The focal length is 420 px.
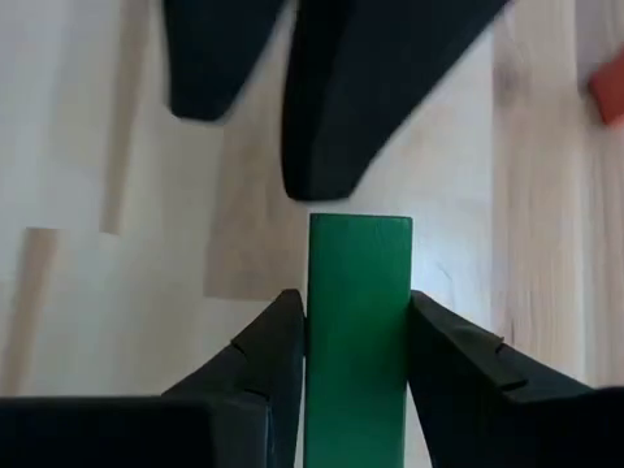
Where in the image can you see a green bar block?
[359, 278]

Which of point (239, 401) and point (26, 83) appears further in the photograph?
point (26, 83)

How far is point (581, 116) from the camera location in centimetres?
20.9

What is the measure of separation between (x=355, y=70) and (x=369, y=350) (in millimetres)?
64

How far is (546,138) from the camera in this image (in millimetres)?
207

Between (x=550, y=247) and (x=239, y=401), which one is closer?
(x=239, y=401)

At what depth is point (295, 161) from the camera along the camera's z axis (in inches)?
2.31

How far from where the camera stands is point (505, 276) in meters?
0.196

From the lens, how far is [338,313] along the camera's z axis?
0.315 ft

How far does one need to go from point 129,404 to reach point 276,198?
0.557 feet

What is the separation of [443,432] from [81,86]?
0.223 metres

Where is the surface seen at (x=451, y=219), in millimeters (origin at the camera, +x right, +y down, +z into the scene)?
(67, -7, 200)

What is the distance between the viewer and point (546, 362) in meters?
0.189

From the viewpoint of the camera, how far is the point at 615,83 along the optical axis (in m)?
0.196

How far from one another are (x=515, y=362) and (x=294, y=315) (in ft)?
0.144

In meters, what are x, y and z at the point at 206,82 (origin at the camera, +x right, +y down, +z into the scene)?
(-0.021, -0.030, 0.085)

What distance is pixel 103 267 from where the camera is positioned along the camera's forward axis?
197 mm

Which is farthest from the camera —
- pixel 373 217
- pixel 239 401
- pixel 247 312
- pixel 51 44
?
pixel 51 44
